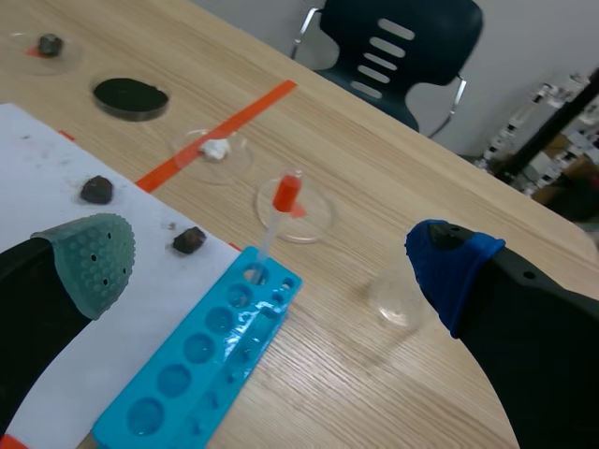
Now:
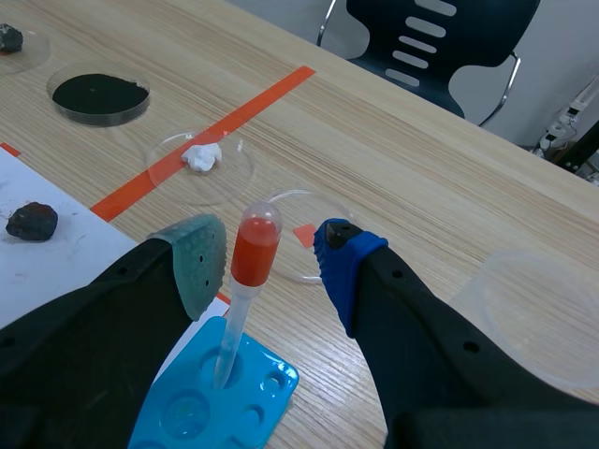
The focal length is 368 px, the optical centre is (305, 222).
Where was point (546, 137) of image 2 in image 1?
[489, 148]
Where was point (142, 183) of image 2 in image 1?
[170, 166]
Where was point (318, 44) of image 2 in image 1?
[294, 56]
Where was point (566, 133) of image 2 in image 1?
[505, 146]
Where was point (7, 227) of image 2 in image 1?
[81, 193]
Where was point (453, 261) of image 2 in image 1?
[400, 233]
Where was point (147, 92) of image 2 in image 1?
[166, 95]
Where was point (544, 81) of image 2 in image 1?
[488, 100]
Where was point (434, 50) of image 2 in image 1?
[395, 68]
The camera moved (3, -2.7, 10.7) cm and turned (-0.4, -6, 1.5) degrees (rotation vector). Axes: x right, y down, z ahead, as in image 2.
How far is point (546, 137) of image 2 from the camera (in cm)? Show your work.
Match in image 1: (489, 148)
Lens distortion: small
Without the rotation = (489, 148) rotated by (0.4, 6, -1.5) degrees = (538, 135)
Parallax in x = 538 − 546 = -8 px, too small to triangulate
Estimated depth ≈ 153.2 cm
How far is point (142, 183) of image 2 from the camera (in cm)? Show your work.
Match in image 1: (170, 166)
Lens distortion: small
Without the rotation = (170, 166) rotated by (0.4, 6, -1.5) degrees = (211, 168)
Parallax in x = 211 − 142 = 69 px
Pixels from centre = 211 − 305 = -94 px
Depth = (focal length × move right − pixels from centre × move ahead) ÷ parallax = (368 × 3 − (-94) × 10.7) ÷ 69 = (1104 − (-1005.8)) ÷ 69 = 2109.8 ÷ 69 = 30.6 cm
